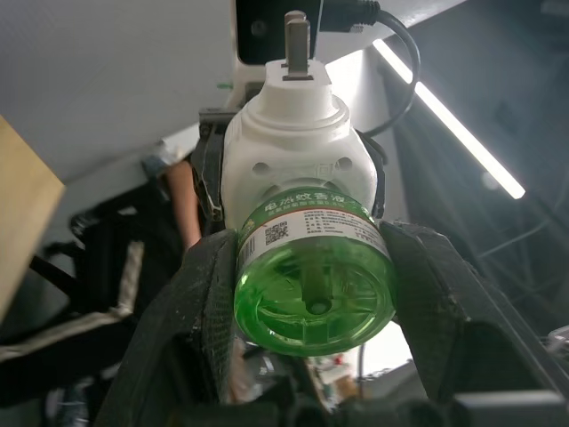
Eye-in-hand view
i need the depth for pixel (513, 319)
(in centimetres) 6.1
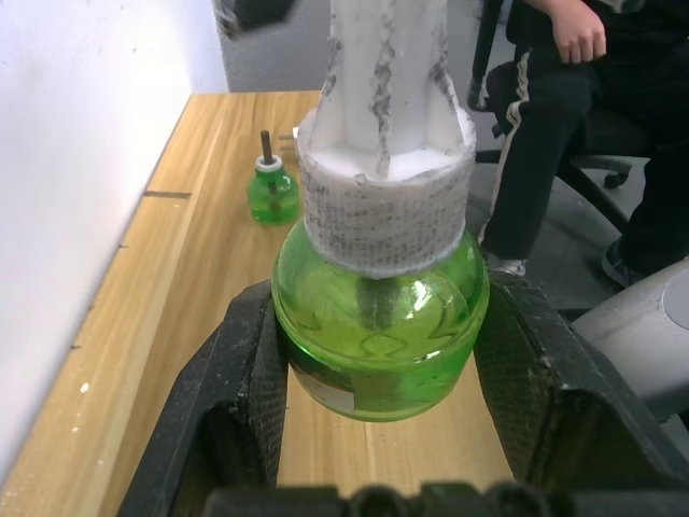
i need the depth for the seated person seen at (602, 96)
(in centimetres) 87.9
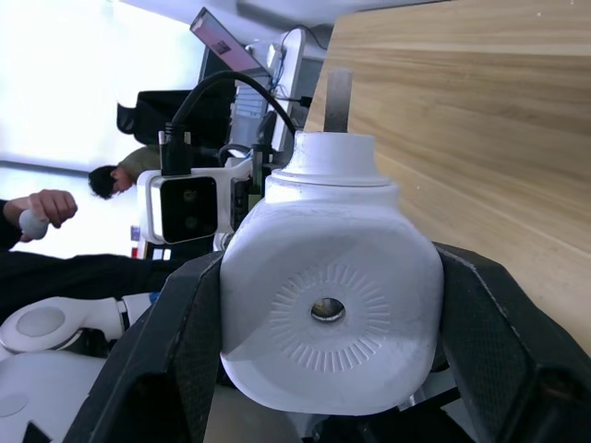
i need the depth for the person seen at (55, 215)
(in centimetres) 86.7
